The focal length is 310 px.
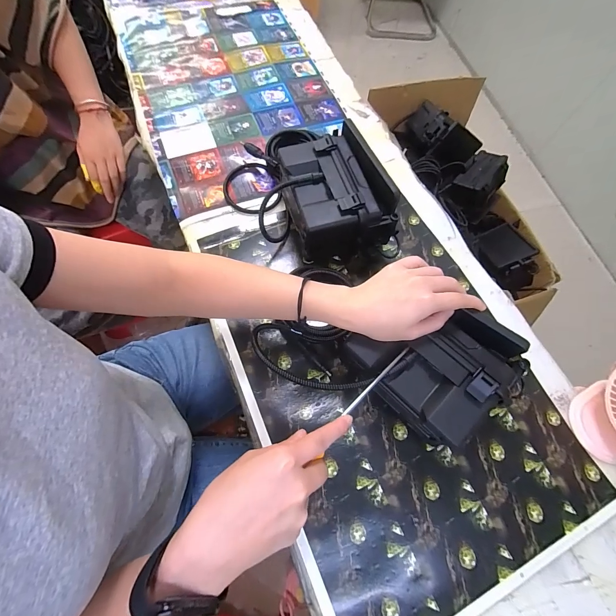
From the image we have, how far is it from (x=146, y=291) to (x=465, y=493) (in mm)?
436

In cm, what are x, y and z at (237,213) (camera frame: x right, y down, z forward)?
(-12.1, -16.4, 53.2)

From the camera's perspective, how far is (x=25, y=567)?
179 millimetres

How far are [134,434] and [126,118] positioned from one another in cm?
76.0

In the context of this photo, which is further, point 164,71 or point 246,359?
point 164,71

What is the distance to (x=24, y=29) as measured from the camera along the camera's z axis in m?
0.506

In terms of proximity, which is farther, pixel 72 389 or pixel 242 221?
pixel 242 221

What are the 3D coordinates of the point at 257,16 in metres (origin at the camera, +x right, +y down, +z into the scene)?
(-0.117, -0.675, 0.715)

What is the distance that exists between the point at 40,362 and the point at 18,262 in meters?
0.078

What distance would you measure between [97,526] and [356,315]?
276 mm

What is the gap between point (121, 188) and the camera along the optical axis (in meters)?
0.648

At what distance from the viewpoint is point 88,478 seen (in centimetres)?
22.8

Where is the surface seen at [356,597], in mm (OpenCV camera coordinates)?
(52, 310, 332)

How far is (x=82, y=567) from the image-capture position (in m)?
0.207

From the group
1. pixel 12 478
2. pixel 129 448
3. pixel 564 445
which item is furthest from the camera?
pixel 564 445

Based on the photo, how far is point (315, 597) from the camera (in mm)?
331

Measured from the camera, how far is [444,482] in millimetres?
382

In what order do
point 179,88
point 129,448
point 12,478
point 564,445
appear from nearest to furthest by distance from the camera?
point 12,478 < point 129,448 < point 564,445 < point 179,88

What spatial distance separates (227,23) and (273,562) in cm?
139.6

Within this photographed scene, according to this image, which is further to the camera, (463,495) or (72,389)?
(463,495)

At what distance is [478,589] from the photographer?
33.9 cm

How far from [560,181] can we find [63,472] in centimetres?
212.3

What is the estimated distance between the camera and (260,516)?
0.745ft
